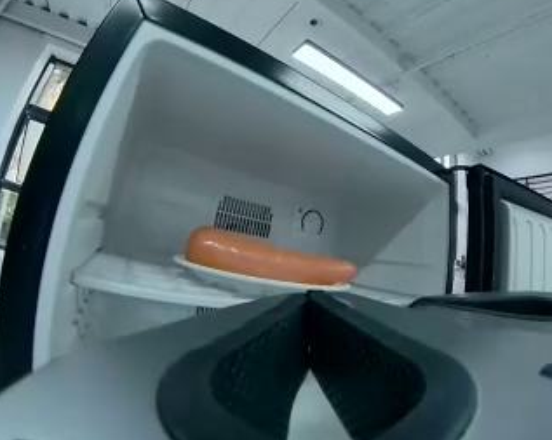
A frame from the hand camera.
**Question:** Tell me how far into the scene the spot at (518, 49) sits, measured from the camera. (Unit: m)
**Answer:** Approx. 1.44 meters

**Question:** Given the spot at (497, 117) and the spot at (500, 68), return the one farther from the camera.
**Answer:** The spot at (497, 117)

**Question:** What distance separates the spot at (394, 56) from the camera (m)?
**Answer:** Approx. 1.88 meters

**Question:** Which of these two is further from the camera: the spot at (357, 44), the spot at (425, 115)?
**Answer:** The spot at (425, 115)

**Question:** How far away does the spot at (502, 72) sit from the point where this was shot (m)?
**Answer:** Approx. 1.76 meters

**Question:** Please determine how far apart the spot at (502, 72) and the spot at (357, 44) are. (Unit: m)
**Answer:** Approx. 1.53 meters

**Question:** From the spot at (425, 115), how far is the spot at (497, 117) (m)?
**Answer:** Approx. 1.05 meters

